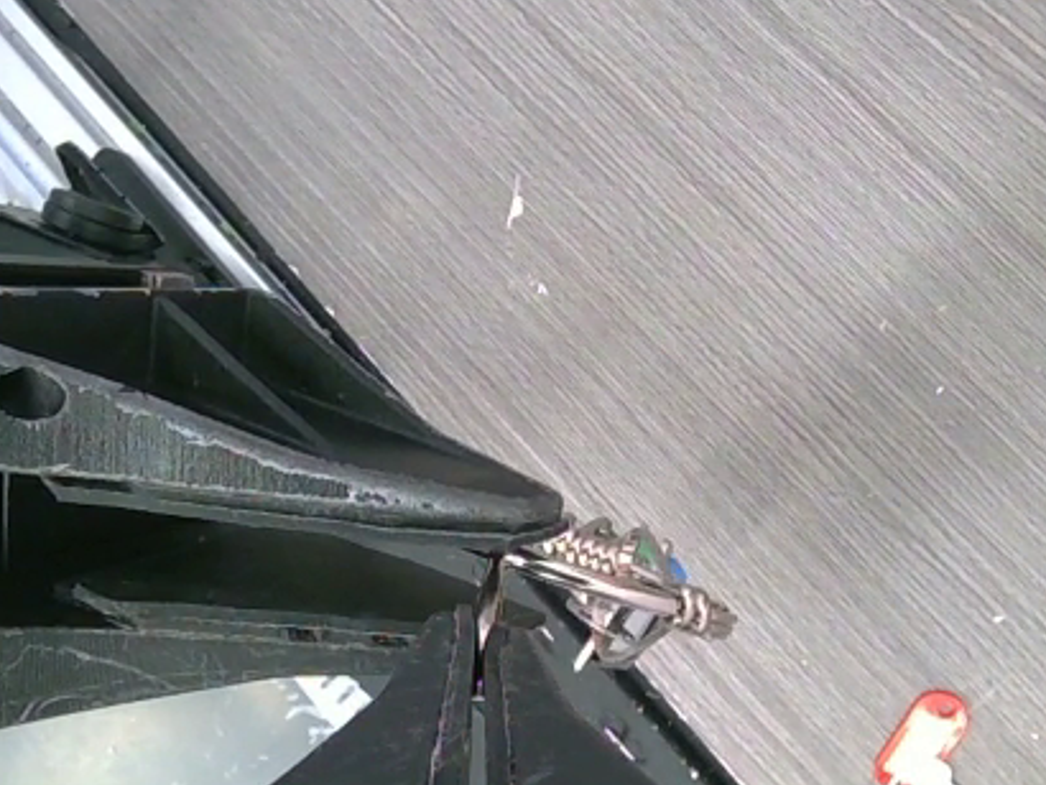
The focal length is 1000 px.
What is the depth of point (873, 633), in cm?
41.4
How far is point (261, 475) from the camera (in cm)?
14.7
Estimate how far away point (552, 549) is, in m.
0.170
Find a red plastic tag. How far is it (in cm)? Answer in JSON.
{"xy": [932, 730], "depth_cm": 40.7}
